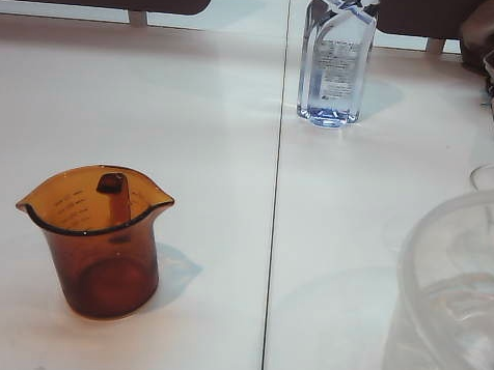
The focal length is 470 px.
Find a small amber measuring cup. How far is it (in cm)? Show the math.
Pixel: (94, 211)
Opposite edges: (76, 168), (146, 298)
Apparent size = sqrt((146 - 76)^2 + (298 - 168)^2) = 148 px
Real size: about 7.7 cm
Distance from the camera = focal length * real size / apparent size = 470 * 7.7 / 148 = 24.5 cm
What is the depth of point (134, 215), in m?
0.261
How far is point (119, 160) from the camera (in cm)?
37.4
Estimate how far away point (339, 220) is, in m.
0.335
